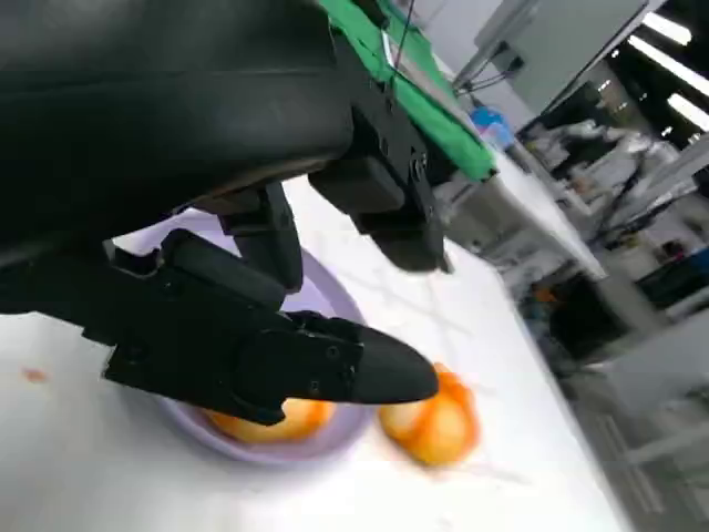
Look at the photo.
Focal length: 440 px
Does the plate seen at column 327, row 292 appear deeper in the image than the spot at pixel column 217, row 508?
Yes.

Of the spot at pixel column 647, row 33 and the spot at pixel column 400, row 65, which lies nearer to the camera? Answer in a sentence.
It looks like the spot at pixel column 400, row 65 is nearer.

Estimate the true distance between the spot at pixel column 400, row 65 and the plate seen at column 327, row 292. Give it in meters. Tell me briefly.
Roughly 0.68 meters in a straight line.

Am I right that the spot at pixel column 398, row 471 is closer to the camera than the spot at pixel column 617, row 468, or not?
Yes.

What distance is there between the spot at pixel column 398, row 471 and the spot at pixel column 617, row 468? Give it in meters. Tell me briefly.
2.58 meters

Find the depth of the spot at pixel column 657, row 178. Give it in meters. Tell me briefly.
Estimated at 1.92 meters.

